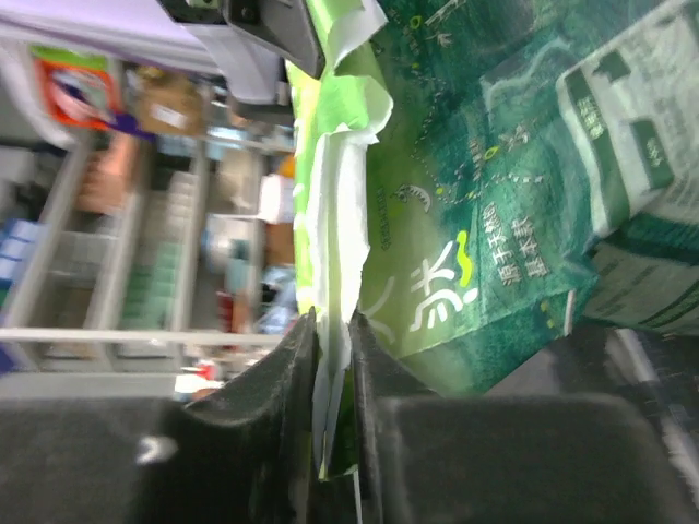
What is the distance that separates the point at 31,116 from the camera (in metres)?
2.06

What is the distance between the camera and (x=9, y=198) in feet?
6.85

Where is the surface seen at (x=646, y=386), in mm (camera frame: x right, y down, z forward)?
(141, 59, 204)

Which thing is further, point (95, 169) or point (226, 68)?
point (95, 169)

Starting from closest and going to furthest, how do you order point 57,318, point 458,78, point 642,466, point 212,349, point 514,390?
point 642,466 → point 458,78 → point 514,390 → point 212,349 → point 57,318

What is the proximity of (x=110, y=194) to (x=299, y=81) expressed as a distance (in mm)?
2371

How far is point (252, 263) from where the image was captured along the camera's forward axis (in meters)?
2.14

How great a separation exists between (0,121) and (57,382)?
141.0cm

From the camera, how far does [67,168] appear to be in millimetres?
2159

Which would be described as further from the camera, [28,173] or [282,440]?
[28,173]

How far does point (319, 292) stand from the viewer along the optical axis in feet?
0.47

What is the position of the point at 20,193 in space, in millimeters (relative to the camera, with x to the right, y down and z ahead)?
(-1670, -355, 2128)

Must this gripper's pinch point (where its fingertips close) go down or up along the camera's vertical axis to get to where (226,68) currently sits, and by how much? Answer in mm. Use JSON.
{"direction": "up", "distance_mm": 238}

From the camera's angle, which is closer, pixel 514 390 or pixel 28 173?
pixel 514 390

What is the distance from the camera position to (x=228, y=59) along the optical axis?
1.497 ft

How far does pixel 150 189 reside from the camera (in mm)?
2475

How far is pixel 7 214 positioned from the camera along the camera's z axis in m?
2.05

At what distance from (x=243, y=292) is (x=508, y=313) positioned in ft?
6.62

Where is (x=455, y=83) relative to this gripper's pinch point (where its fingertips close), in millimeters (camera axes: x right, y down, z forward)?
(53, -102, 45)

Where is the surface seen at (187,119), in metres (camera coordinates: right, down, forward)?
(-0.856, -0.751, 2.210)

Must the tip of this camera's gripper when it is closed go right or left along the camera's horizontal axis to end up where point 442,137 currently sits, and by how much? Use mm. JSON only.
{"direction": "right", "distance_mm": 46}

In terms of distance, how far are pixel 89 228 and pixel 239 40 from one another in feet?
7.33

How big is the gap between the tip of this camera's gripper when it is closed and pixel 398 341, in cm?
2.9

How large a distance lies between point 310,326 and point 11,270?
227.4cm

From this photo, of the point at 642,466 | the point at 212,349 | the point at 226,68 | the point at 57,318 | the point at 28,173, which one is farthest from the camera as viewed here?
the point at 28,173

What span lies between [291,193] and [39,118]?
2.03m

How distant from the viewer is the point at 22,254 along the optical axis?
189.7cm
